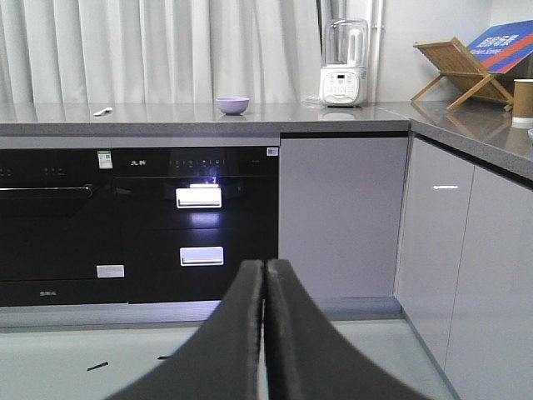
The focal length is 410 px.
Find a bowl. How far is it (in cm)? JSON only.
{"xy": [231, 106], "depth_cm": 155.1}
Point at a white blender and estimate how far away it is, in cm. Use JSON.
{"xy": [343, 72], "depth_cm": 175.3}
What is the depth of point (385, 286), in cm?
167.6
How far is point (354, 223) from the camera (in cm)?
157.8
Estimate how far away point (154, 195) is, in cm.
150.8
